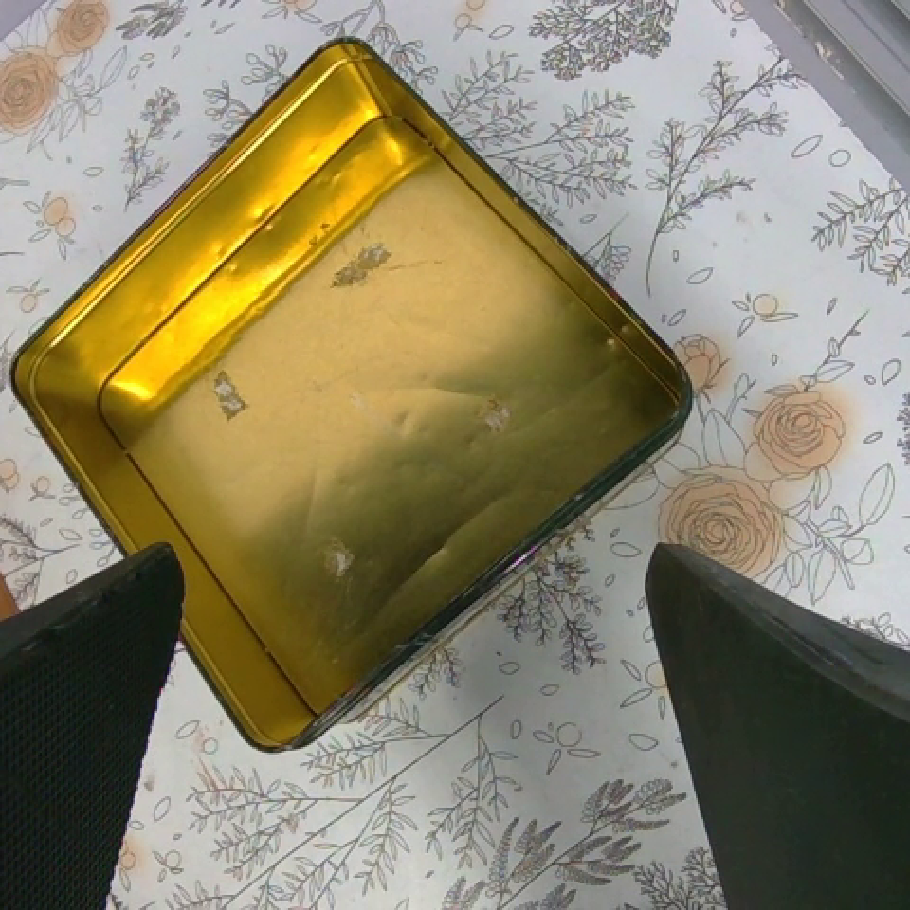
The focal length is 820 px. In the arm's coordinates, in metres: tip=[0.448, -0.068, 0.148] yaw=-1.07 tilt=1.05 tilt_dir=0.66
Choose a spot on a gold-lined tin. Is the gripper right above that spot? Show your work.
Gold-lined tin: pixel (344, 387)
Spot straight below the gripper: (504, 574)
Gap right in the picture ≈ -0.068 m
Gap up in the picture ≈ 0.070 m
Picture right, in the arm's axes = (cos(yaw), sin(yaw)) = (cos(-1.07), sin(-1.07)) = (0.480, -0.877)
Picture up, in the arm's axes = (-sin(yaw), cos(yaw)) = (0.877, 0.480)
Move = gap right * picture right + gap up * picture up = -0.068 * (0.480, -0.877) + 0.070 * (0.877, 0.480) = (0.029, 0.093) m
New position = tip + move = (0.448, -0.068) + (0.029, 0.093) = (0.477, 0.025) m
Distance to move = sqrt(0.029^2 + 0.093^2) = 0.097 m
Lined up (within 0.02 m)? 0.097 >= 0.02, so no
